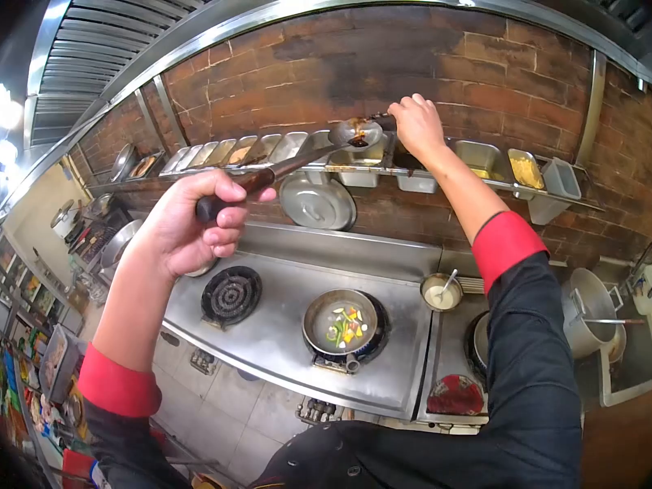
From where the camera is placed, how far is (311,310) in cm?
96.6

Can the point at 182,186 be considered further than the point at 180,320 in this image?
No

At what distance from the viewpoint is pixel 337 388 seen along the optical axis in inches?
30.99

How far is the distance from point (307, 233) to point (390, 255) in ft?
1.249

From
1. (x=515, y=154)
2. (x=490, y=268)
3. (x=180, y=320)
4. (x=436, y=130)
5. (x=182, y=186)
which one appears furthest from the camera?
(x=180, y=320)

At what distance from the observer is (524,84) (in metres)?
0.420

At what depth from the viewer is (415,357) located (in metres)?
0.810

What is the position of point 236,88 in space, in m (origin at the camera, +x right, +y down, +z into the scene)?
(-0.332, -0.560, 0.736)

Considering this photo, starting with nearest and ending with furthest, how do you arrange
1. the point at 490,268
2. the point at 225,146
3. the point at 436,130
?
the point at 490,268, the point at 436,130, the point at 225,146

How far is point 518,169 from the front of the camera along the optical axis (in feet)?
1.792

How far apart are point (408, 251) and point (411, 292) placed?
186mm

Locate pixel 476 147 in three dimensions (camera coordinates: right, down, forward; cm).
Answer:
(41.3, -27.3, 56.7)

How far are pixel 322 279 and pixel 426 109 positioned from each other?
35.64 inches

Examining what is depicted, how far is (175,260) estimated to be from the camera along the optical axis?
0.201 meters

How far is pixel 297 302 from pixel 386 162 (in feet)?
2.369

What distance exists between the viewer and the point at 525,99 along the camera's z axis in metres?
0.448

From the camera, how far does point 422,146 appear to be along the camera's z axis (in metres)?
0.383

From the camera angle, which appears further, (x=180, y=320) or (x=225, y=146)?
(x=180, y=320)

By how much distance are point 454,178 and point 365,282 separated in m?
0.812

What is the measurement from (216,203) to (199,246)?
5.0 cm

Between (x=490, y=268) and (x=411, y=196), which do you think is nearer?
(x=490, y=268)

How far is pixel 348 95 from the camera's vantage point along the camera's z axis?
2.163 ft

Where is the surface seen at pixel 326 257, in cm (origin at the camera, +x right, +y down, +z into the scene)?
(0.1, 6.0, 117.2)
